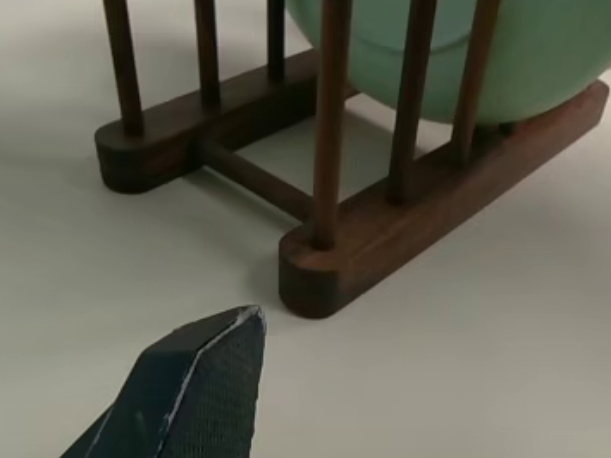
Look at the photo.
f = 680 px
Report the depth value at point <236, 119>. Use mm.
291 mm.
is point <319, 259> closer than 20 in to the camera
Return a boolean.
True
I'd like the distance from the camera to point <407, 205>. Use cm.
Estimated at 24.1 cm.
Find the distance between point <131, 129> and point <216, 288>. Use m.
Just about 0.079 m.
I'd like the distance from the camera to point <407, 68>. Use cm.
Close to 21.7 cm.
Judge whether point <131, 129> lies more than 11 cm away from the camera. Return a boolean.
True
